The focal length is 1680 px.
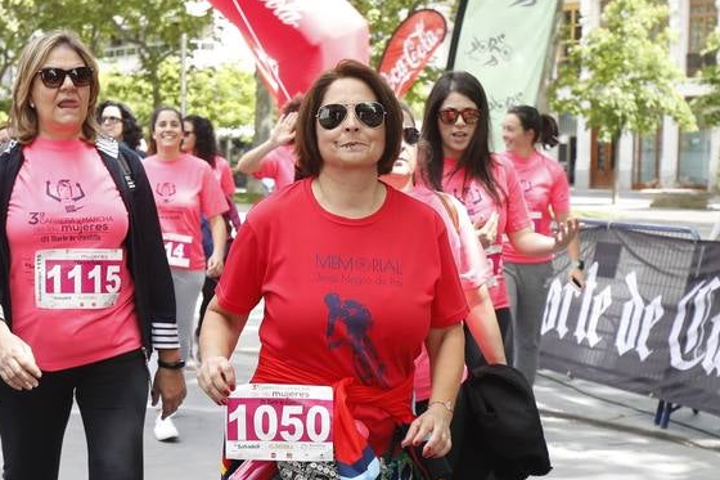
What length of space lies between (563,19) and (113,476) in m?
50.7

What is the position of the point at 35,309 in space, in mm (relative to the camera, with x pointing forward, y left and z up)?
(5347, 1033, -221)

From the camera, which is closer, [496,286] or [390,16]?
[496,286]

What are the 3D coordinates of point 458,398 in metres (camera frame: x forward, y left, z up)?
(4.67, -0.27, -0.44)

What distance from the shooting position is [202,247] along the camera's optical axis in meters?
10.5

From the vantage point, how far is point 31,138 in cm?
551

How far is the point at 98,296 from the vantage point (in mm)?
5359

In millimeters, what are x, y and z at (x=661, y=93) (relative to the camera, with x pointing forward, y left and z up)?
(51636, -9152, 4430)

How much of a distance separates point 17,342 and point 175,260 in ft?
17.0

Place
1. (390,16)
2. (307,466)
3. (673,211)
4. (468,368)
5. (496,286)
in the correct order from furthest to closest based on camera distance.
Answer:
1. (673,211)
2. (390,16)
3. (496,286)
4. (468,368)
5. (307,466)

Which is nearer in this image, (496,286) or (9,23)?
(496,286)

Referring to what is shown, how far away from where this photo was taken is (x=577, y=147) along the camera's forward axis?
222ft

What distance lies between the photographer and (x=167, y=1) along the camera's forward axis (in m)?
41.6

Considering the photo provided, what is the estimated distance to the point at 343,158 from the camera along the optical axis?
413 centimetres

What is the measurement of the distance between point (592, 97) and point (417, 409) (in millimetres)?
40585

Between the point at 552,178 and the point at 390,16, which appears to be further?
the point at 390,16

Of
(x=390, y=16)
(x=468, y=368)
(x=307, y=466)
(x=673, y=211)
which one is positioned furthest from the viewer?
(x=673, y=211)

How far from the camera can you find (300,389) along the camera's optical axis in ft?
13.2

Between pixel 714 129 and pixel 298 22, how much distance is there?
141ft

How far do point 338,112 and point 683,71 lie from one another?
55.9m

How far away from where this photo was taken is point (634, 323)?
36.2 ft

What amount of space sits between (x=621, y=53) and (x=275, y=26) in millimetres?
35094

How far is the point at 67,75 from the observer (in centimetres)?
542
